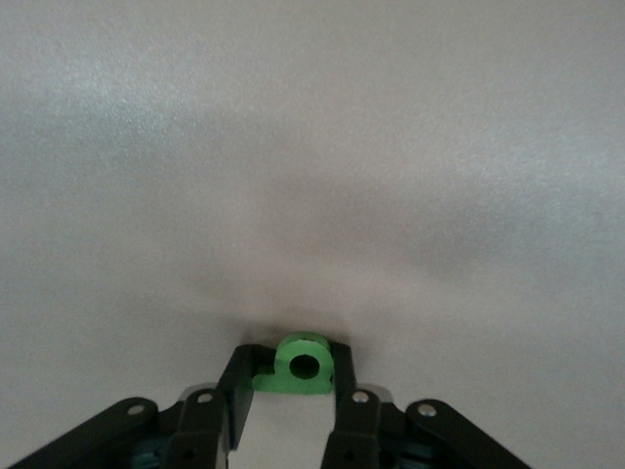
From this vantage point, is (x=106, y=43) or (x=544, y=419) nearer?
(x=106, y=43)

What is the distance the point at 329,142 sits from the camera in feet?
0.45

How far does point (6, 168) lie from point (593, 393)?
0.25m

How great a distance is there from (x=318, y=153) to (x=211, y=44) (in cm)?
5.4

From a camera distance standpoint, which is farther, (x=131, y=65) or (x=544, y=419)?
(x=544, y=419)

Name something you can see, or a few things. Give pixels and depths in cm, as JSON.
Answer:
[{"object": "small green letter", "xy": [304, 365], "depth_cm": 15.3}]

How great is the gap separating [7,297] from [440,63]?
0.19m

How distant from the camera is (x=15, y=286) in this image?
153mm

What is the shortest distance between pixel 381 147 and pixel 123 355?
0.438 feet

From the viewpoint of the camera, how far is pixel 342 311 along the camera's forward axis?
0.492ft

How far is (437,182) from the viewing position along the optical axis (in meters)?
0.14

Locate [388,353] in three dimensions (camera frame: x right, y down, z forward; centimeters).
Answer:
(2.9, 4.6, 15.2)

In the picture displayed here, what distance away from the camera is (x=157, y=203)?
144mm

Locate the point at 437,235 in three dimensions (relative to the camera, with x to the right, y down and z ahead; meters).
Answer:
(0.046, -0.001, 0.143)

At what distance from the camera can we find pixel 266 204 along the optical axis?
143 mm

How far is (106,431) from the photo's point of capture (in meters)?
0.10

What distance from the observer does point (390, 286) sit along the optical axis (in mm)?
147
